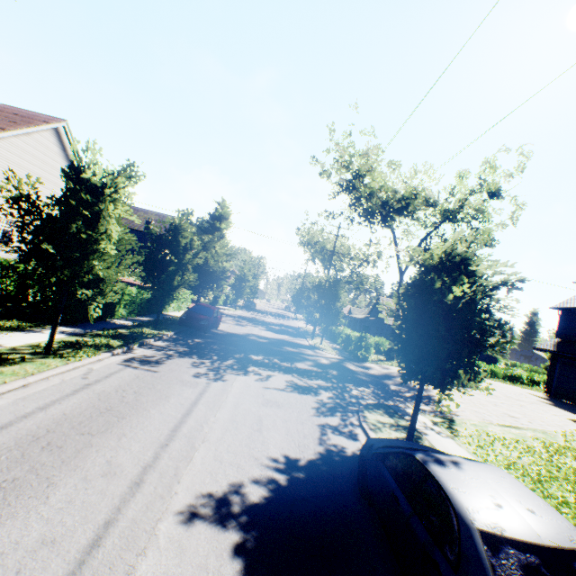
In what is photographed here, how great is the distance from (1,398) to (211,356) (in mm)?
7679

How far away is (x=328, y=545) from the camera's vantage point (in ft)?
13.9

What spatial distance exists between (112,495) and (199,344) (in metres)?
11.2

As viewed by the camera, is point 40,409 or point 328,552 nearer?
point 328,552

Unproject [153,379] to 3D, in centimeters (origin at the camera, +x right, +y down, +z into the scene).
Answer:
(-418, 283, 894)

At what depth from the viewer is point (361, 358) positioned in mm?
22719

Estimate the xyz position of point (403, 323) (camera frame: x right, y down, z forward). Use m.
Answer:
(3.36, 1.03, 8.37)

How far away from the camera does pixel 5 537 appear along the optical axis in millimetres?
3262

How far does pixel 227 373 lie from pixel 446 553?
912 cm

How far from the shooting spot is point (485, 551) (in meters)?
2.85

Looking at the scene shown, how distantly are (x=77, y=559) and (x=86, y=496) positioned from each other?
0.99 metres

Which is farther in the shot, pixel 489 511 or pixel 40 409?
pixel 40 409

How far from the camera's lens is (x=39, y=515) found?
3.62 metres

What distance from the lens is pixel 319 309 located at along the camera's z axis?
86.3 ft

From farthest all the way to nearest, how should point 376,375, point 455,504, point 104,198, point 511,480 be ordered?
point 376,375 → point 104,198 → point 511,480 → point 455,504

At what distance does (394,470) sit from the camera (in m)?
4.64

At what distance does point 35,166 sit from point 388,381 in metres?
28.9

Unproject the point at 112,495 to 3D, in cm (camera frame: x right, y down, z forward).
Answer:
(-255, 302, 420)

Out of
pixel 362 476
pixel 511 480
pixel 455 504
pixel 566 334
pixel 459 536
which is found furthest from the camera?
pixel 566 334

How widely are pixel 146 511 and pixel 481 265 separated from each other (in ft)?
29.1

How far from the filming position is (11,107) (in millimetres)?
22125

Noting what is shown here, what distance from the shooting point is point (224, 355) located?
13984mm
